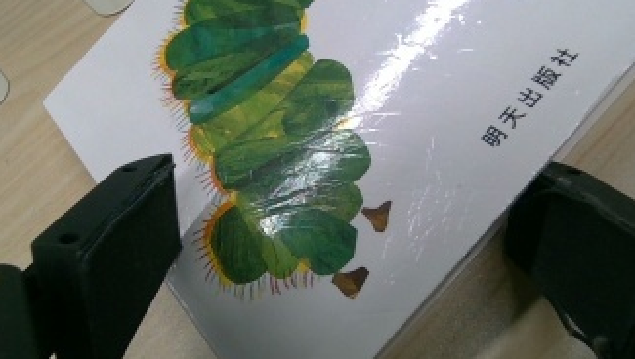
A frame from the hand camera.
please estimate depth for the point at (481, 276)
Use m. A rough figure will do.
about 0.10 meters
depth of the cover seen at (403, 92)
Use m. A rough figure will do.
about 0.09 meters
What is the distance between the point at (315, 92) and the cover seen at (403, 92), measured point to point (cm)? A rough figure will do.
about 2 centimeters
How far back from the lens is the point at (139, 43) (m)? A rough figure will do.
about 0.12 meters
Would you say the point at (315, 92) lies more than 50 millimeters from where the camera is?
yes
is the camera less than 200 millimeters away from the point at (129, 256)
yes
